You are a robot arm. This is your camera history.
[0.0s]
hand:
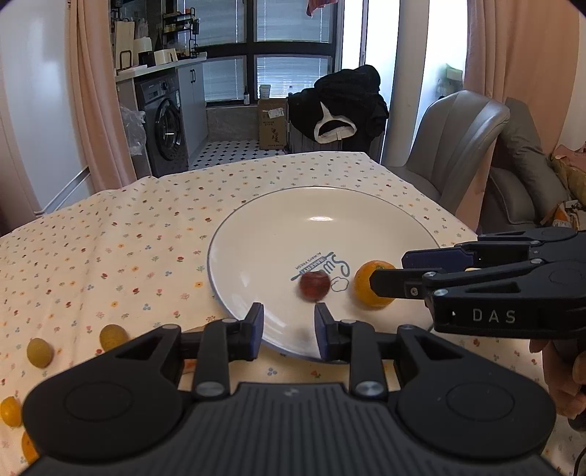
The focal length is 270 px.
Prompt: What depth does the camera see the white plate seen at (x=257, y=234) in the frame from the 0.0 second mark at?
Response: The distance from the camera to the white plate seen at (x=257, y=234) in the frame from the 0.0 second mark is 0.264 metres.

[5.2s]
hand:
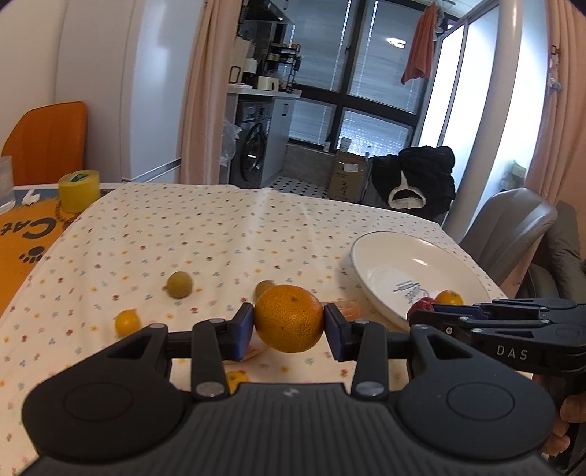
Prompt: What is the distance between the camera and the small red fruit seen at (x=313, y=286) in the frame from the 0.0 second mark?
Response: The small red fruit seen at (x=313, y=286) in the frame from the 0.0 second mark lies at roughly 0.213 metres from the camera.

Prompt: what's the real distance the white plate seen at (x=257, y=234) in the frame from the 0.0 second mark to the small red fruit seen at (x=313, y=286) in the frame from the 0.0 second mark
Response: The distance separating the white plate seen at (x=257, y=234) in the frame from the 0.0 second mark and the small red fruit seen at (x=313, y=286) in the frame from the 0.0 second mark is roughly 0.084 metres.

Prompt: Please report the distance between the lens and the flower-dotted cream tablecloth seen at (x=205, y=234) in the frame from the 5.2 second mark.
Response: From where the picture was taken, the flower-dotted cream tablecloth seen at (x=205, y=234) in the frame from the 5.2 second mark is about 0.361 metres away.

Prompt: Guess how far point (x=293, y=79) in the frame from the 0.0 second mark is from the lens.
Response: Point (x=293, y=79) in the frame from the 0.0 second mark lies at roughly 2.314 metres from the camera.

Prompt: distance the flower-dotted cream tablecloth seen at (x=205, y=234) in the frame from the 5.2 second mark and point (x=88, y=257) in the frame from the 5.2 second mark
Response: The straight-line distance between the flower-dotted cream tablecloth seen at (x=205, y=234) in the frame from the 5.2 second mark and point (x=88, y=257) in the frame from the 5.2 second mark is 0.164 metres.

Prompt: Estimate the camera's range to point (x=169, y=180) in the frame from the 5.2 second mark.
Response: From the look of it, point (x=169, y=180) in the frame from the 5.2 second mark is 1.067 metres from the camera.

